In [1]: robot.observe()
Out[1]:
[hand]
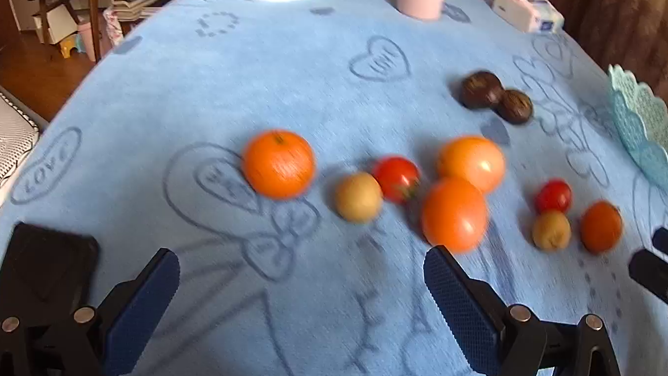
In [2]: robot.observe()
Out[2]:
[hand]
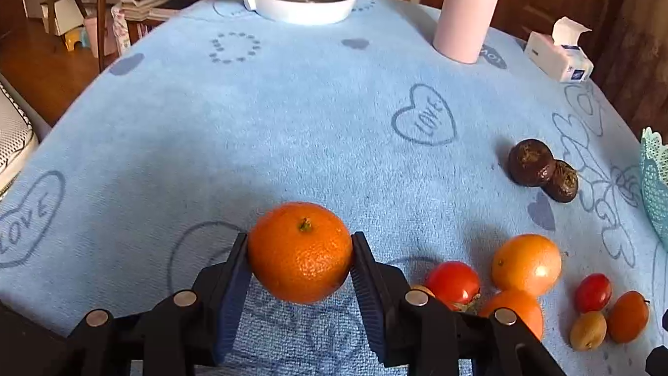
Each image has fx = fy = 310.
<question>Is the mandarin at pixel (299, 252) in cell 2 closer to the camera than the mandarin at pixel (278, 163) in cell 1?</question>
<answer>yes</answer>
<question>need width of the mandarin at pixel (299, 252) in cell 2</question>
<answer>about 37 mm</answer>
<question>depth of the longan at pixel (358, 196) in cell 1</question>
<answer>about 151 mm</answer>
